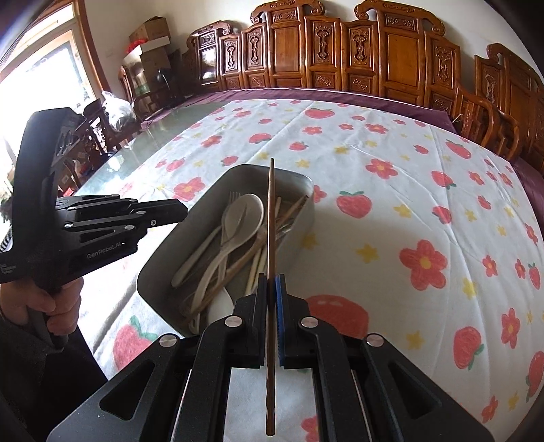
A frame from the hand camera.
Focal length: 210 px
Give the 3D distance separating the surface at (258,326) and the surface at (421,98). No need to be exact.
1.28m

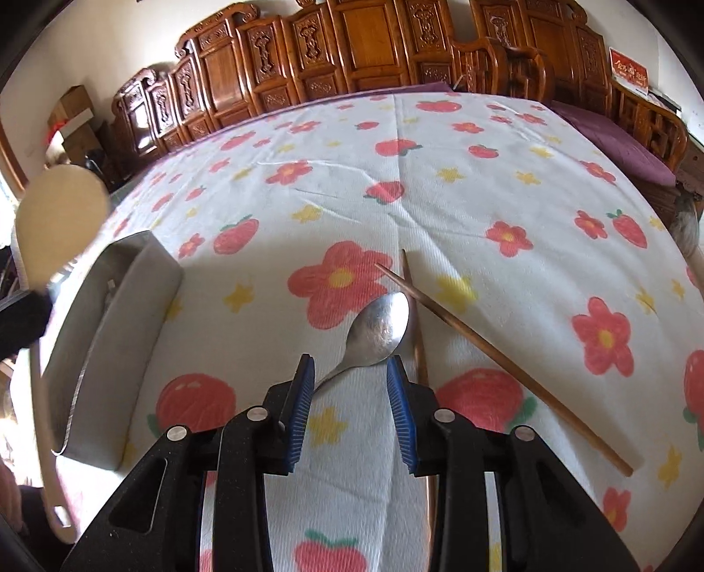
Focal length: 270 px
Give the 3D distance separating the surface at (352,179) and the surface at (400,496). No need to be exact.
0.25m

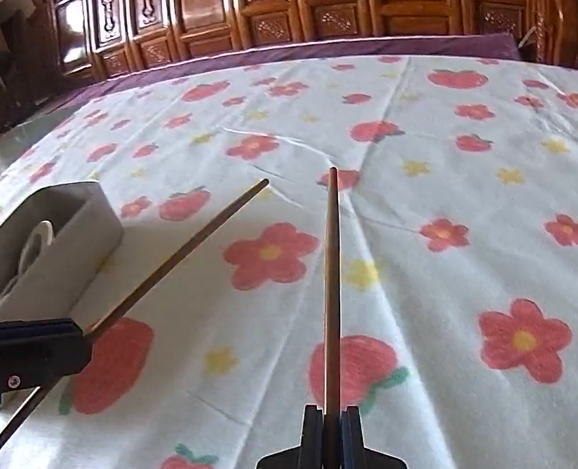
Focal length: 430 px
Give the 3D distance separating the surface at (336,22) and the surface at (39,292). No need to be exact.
1.22m

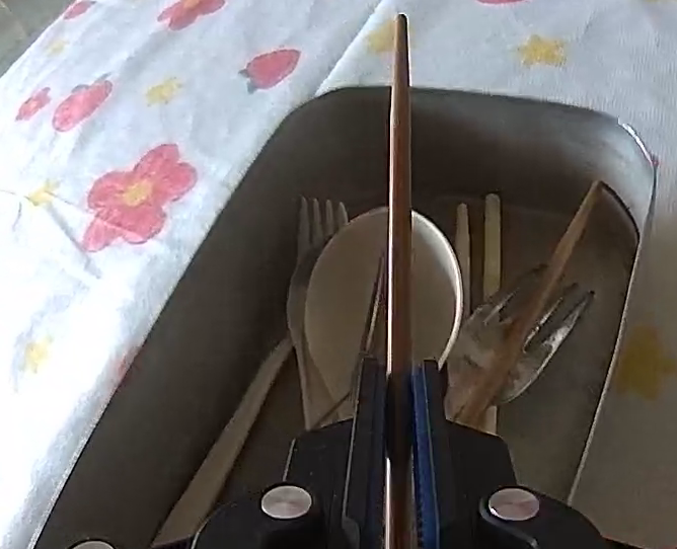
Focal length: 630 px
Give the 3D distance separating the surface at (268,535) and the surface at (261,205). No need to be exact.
0.14m

